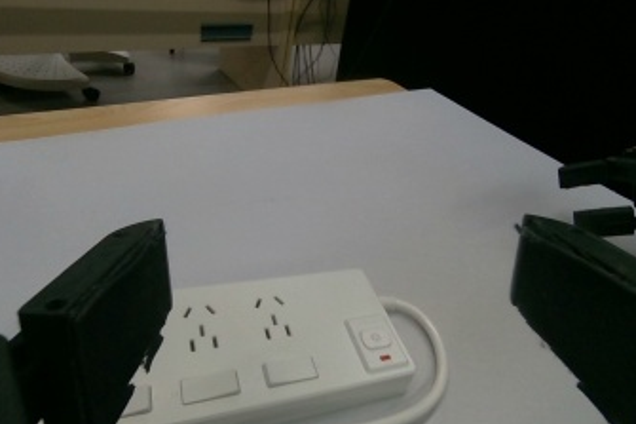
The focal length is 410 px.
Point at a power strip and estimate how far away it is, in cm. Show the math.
Location: (281, 350)
Opposite edges: (150, 369), (399, 340)
Size in pixels = sqrt((399 - 150)^2 + (369 - 340)^2) = 251 px
Physical size: about 14.7 cm
Distance = focal length * physical size / size in pixels = 410 * 14.7 / 251 = 24.0 cm
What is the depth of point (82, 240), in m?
0.32
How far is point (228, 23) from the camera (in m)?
1.54
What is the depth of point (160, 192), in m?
0.38
